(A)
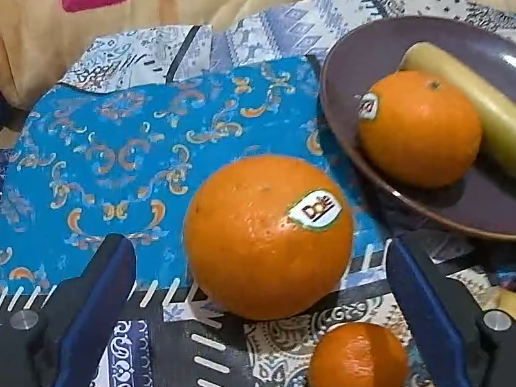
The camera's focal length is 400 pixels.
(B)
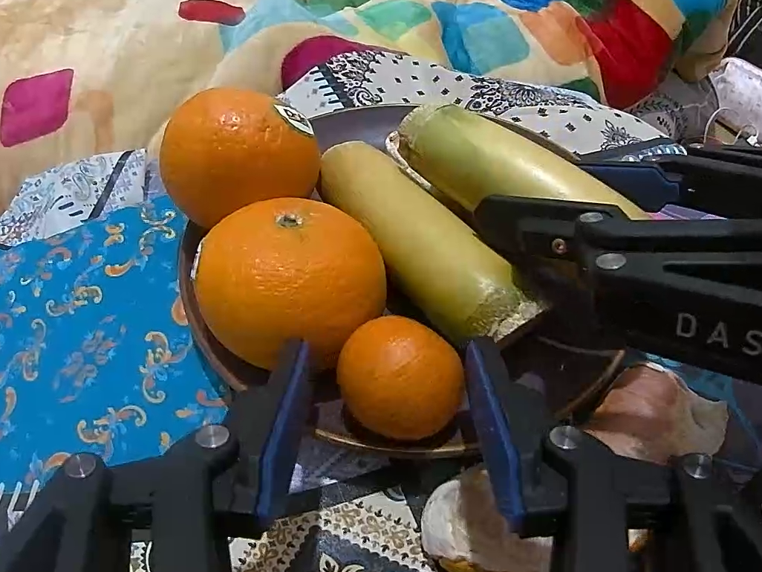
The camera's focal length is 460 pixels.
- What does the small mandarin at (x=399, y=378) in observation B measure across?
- 3.7 cm
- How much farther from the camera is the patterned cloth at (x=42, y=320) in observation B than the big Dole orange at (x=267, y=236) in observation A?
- 3.3 cm
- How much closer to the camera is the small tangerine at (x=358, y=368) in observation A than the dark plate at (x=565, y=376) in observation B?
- 2.8 cm
